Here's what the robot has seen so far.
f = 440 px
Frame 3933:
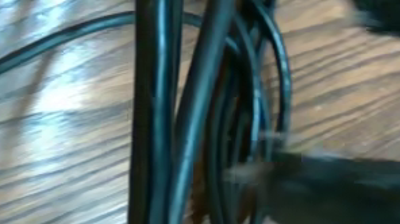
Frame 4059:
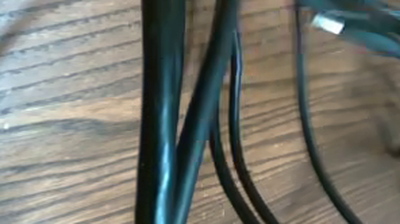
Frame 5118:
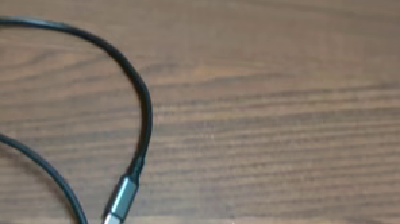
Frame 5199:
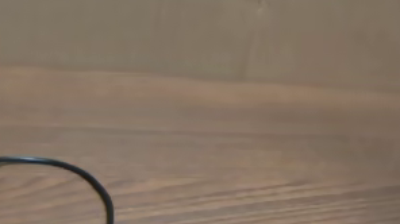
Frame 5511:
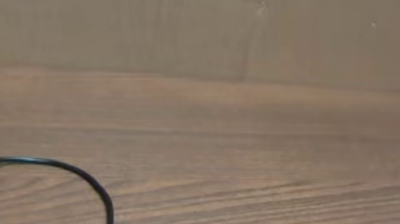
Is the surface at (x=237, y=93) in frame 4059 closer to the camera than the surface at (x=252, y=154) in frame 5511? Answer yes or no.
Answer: Yes.
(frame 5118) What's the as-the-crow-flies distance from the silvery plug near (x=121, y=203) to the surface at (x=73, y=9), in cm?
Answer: 16.5
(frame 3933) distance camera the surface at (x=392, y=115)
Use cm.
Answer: 22.4
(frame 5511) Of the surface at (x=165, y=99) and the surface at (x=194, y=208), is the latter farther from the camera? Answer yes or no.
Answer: No.
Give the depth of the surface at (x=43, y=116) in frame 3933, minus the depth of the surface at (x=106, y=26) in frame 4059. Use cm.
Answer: -2.8
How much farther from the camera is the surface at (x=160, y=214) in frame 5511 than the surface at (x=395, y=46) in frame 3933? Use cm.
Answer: 15.0
